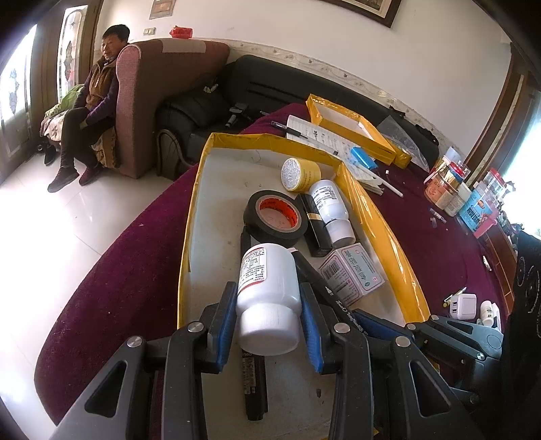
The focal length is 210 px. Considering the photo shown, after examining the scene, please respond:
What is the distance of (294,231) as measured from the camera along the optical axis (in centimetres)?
18.8

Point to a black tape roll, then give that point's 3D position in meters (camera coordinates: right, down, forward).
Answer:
[276,218], at (0.008, -0.014, 0.200)

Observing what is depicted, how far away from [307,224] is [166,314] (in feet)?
0.484

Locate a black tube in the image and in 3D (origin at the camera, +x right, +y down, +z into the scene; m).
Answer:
[314, 227], at (0.046, -0.006, 0.198)

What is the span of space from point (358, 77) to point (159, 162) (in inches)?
64.78

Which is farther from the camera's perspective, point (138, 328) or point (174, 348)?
point (138, 328)

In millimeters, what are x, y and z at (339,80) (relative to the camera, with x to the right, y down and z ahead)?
(574, -1216, 1255)

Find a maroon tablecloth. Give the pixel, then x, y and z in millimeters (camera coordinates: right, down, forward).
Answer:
(423, 223), at (319, -19, 337)

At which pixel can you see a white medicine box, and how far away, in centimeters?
[353,274], 15.1 centimeters

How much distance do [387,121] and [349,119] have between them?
2.864ft

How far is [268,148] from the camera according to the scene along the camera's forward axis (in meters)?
0.244

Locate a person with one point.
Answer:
[91,102]

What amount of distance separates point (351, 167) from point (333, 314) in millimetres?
346

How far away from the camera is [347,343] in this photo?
67 mm

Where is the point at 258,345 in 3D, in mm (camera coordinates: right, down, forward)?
(-5, 55, 91)

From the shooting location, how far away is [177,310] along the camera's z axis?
129 mm

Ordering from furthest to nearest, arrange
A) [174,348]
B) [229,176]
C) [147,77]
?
[147,77], [229,176], [174,348]

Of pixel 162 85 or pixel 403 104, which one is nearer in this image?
pixel 162 85

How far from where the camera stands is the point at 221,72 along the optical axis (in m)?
1.221

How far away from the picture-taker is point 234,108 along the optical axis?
3.662 feet

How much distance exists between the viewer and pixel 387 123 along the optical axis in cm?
116.0

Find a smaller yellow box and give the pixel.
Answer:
[352, 127]

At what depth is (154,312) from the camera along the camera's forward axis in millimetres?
122
